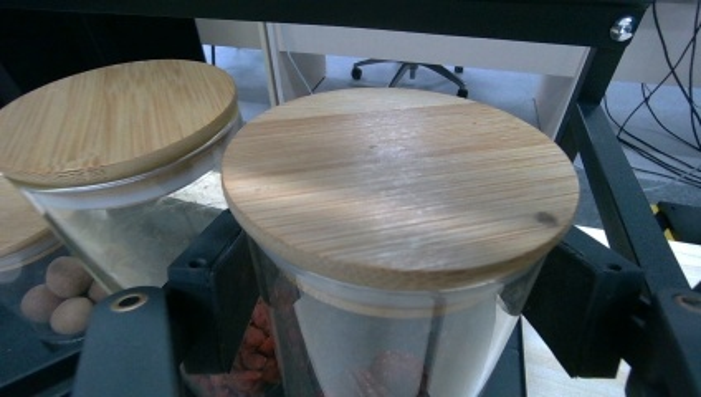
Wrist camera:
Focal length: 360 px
camera range to the spot at (x=247, y=37)	1.5 meters
camera proximity the spot at (x=620, y=348) vs the spot at (x=371, y=83)	the spot at (x=620, y=348)
depth to the spot at (x=435, y=73)	2.1 meters
less depth (the spot at (x=415, y=58) vs the spot at (x=481, y=25))	the spot at (x=481, y=25)
the spot at (x=620, y=348) ↔ the spot at (x=371, y=83) distance	2.0 meters
range the spot at (x=496, y=181) to the spot at (x=435, y=73)	2.2 meters
distance from the spot at (x=481, y=25) to the spot at (x=415, y=58)	1.3 meters
